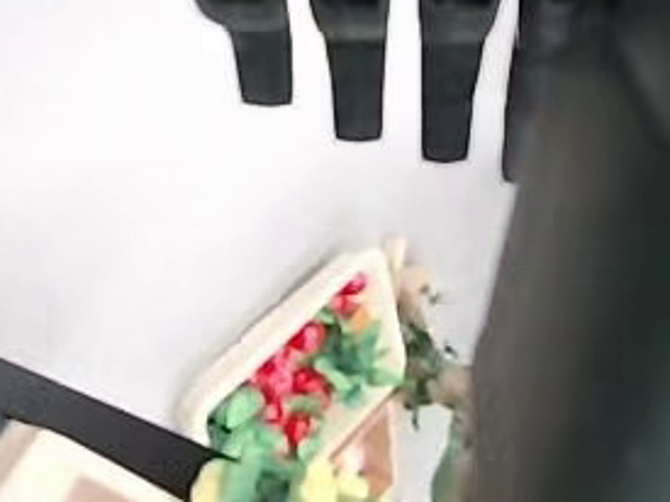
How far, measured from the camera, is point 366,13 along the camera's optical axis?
11.4 cm

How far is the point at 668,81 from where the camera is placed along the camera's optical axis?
52 mm

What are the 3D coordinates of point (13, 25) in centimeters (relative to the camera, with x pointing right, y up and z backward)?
(-31.7, 22.6, -75.2)

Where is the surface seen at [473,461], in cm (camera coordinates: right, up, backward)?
(1.6, -2.4, -8.3)

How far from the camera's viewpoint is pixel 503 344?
0.247ft

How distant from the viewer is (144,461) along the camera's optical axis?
1.340 feet

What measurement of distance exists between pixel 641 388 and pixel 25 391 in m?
0.47

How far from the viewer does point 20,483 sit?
366 millimetres

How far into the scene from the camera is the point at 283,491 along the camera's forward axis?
363 mm

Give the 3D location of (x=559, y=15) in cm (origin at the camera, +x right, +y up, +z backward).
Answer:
(3.0, 3.1, -9.4)

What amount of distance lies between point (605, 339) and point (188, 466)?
14.33 inches

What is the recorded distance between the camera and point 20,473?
14.44 inches

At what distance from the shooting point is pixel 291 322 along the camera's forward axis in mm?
1167

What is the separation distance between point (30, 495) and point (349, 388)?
93.3 cm

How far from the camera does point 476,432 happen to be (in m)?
0.08
